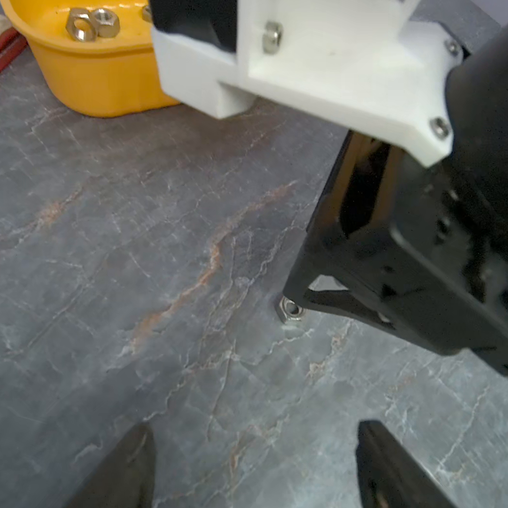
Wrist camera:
Query: Hey, is the shallow yellow plastic storage tub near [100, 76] within 12 inches of your fingertips right now? Answer yes or no.
Result: Yes.
